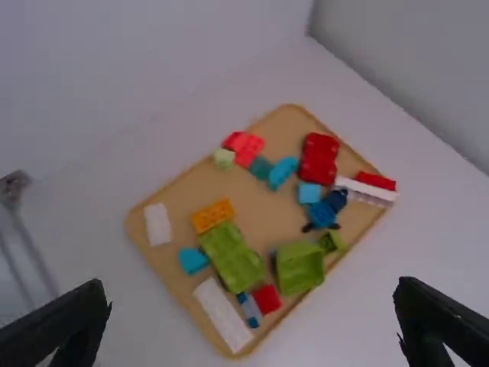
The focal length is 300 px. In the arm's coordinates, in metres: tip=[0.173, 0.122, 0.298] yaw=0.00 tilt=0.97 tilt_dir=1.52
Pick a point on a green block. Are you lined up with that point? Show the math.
Green block: pixel (231, 254)
Going straight down, the gripper lands at: (234, 337)
Offset right in the picture ≈ -0.006 m
Offset up in the picture ≈ 0.106 m
Picture right, in the arm's axes = (cos(yaw), sin(yaw)) = (cos(0.00), sin(0.00)) = (1.000, 0.000)
Picture up, in the arm's axes = (-sin(yaw), cos(yaw)) = (0.000, 1.000)
Move = offset right × picture right + offset up × picture up = -0.006 × (1.000, 0.000) + 0.106 × (0.000, 1.000) = (-0.006, 0.106) m
Target = tip + move = (0.173, 0.122) + (-0.006, 0.106) = (0.167, 0.228) m
Length of the move = √((-0.006)² + 0.106²) = 0.106 m
Lined up (within 0.02 m)? 0.106 ≥ 0.02, so no
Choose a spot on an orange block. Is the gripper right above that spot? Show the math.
Orange block: pixel (212, 216)
Going straight down, the gripper lands at: (234, 337)
Offset right in the picture ≈ -0.037 m
Offset up in the picture ≈ 0.161 m
Picture right, in the arm's axes = (cos(yaw), sin(yaw)) = (cos(0.00), sin(0.00)) = (1.000, 0.000)
Picture up, in the arm's axes = (-sin(yaw), cos(yaw)) = (0.000, 1.000)
Move = offset right × picture right + offset up × picture up = -0.037 × (1.000, 0.000) + 0.161 × (0.000, 1.000) = (-0.037, 0.161) m
Target = tip + move = (0.173, 0.122) + (-0.037, 0.161) = (0.136, 0.283) m
Length of the move = √((-0.037)² + 0.161²) = 0.165 m
Lined up (within 0.02 m)? 0.165 ≥ 0.02, so no
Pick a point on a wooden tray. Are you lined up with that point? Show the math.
Wooden tray: pixel (260, 209)
Going straight down, the gripper lands at: (234, 337)
Offset right in the picture ≈ 0.037 m
Offset up in the picture ≈ 0.186 m
Picture right, in the arm's axes = (cos(yaw), sin(yaw)) = (cos(0.00), sin(0.00)) = (1.000, 0.000)
Picture up, in the arm's axes = (-sin(yaw), cos(yaw)) = (0.000, 1.000)
Move = offset right × picture right + offset up × picture up = 0.037 × (1.000, 0.000) + 0.186 × (0.000, 1.000) = (0.037, 0.186) m
Target = tip + move = (0.173, 0.122) + (0.037, 0.186) = (0.210, 0.308) m
Length of the move = √(0.037² + 0.186²) = 0.190 m
Lined up (within 0.02 m)? 0.190 ≥ 0.02, so no
